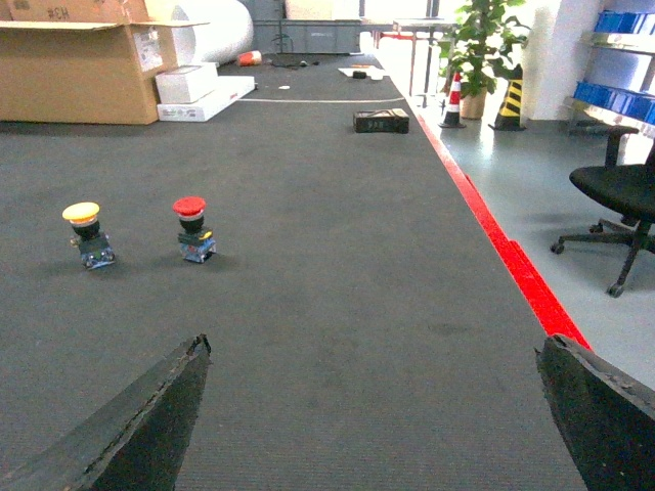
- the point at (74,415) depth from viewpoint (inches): 13.1
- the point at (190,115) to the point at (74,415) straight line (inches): 39.5
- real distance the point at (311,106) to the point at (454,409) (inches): 47.1
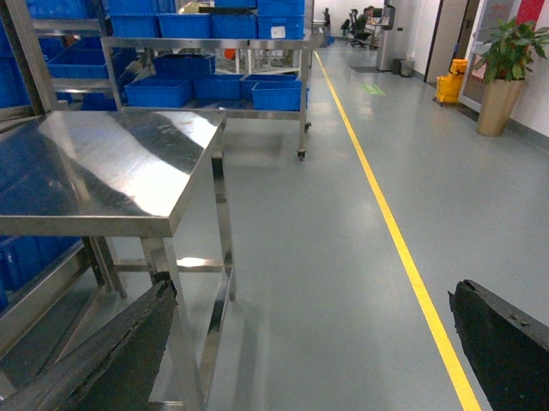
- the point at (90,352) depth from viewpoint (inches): 2.8
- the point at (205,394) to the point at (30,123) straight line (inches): 35.0
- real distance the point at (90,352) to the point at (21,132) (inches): 41.5
